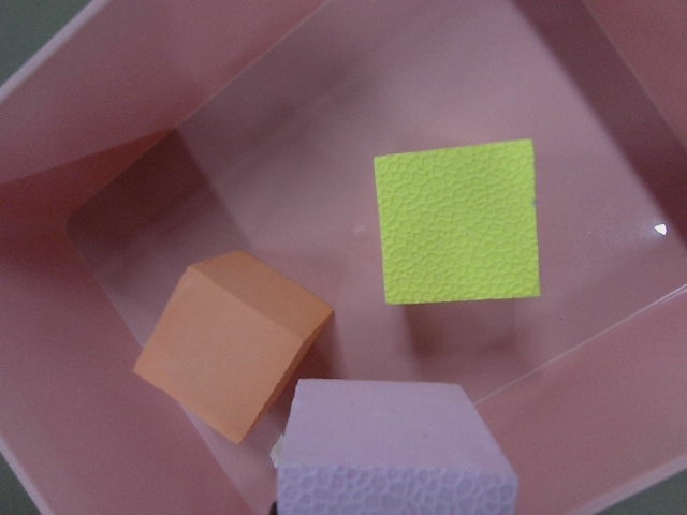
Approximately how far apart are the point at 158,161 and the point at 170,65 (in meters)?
0.07

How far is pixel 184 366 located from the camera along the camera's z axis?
0.736 ft

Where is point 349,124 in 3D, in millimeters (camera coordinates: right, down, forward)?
(3, -69, 260)

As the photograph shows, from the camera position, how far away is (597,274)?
9.70 inches

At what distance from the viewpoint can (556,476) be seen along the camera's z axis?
7.29 inches

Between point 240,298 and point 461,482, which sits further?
point 240,298

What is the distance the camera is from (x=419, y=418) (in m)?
0.14

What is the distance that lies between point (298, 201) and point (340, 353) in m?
0.09

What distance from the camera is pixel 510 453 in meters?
0.22

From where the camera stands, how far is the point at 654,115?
0.23 m

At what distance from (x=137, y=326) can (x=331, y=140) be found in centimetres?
16.0

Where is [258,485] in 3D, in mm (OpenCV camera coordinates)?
(-51, 137, 295)

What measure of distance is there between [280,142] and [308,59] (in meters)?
0.04

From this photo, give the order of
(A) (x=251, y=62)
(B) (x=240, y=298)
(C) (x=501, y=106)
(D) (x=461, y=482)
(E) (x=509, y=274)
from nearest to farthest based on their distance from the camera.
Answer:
(D) (x=461, y=482), (E) (x=509, y=274), (B) (x=240, y=298), (C) (x=501, y=106), (A) (x=251, y=62)

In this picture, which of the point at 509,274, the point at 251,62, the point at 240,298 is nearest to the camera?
the point at 509,274

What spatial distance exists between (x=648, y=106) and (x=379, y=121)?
0.13m

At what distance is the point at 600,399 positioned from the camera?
0.21 m

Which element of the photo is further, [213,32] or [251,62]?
[251,62]

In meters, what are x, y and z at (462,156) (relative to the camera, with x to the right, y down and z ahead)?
(0.046, -0.039, 0.191)

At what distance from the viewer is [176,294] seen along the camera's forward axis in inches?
8.73

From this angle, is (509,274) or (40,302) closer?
(509,274)

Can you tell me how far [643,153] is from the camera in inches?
9.30

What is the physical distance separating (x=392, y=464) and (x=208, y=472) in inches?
8.49
